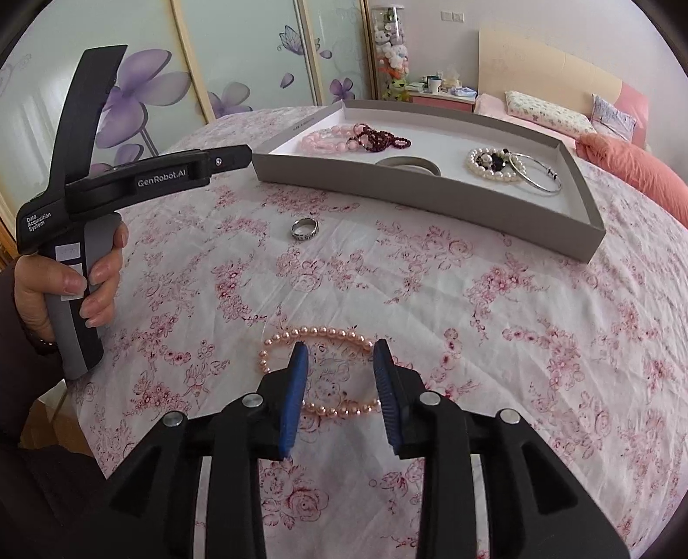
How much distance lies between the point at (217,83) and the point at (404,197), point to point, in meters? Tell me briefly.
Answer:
approx 1.146 m
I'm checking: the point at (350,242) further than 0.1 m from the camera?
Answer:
yes
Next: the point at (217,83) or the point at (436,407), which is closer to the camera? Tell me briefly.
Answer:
The point at (436,407) is nearer.
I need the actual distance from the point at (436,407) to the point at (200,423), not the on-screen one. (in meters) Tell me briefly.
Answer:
Close to 0.073 m.
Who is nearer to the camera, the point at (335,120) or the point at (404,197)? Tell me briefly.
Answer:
The point at (404,197), by the look of it.
